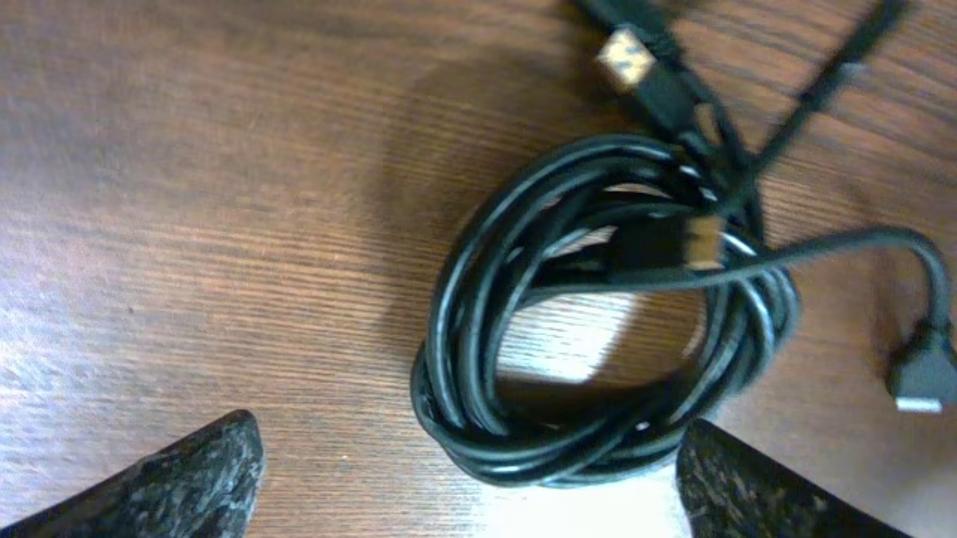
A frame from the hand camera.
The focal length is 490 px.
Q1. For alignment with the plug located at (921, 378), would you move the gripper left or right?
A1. Right

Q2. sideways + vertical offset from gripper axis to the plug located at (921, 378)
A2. 7.1 inches right / 2.1 inches down

